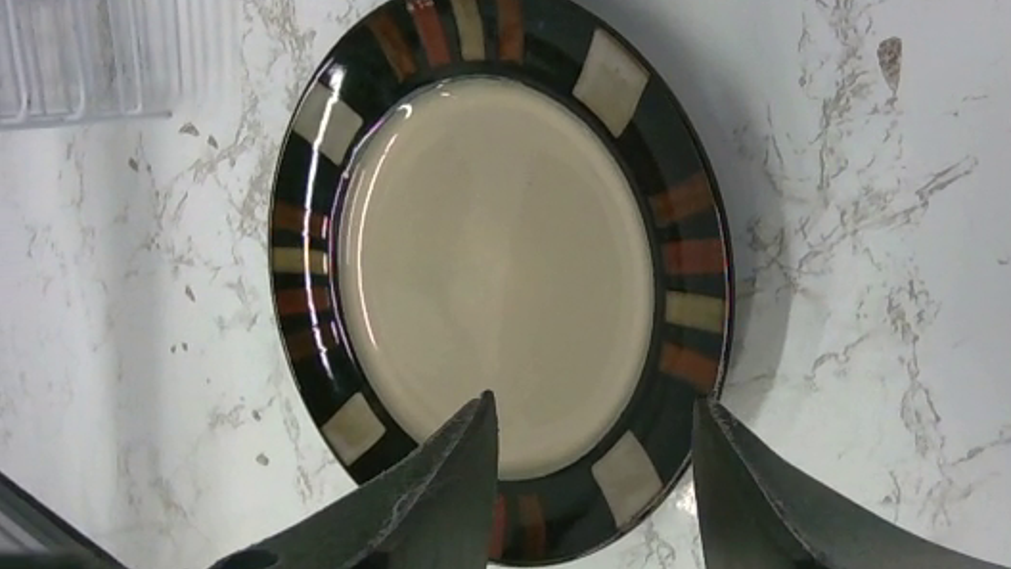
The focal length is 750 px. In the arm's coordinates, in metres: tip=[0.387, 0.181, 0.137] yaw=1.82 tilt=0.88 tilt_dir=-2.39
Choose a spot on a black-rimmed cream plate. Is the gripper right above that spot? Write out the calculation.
Black-rimmed cream plate: at (498, 221)
Spot straight below the gripper: (776, 337)
Error right in the image ≈ -0.109 m
Error up in the image ≈ 0.040 m
Image right, in the arm's axes = (cos(yaw), sin(yaw)) = (cos(1.82), sin(1.82)) = (-0.247, 0.969)
Image up, in the arm's axes = (-sin(yaw), cos(yaw)) = (-0.969, -0.247)
Move = error right × image right + error up × image up = -0.109 × (-0.247, 0.969) + 0.040 × (-0.969, -0.247) = (-0.012, -0.116) m
New position = tip + move = (0.387, 0.181) + (-0.012, -0.116) = (0.375, 0.065) m
Distance to move = √((-0.012)² + (-0.116)²) = 0.117 m
Lined up (within 0.02 m)? 0.117 ≥ 0.02, so no
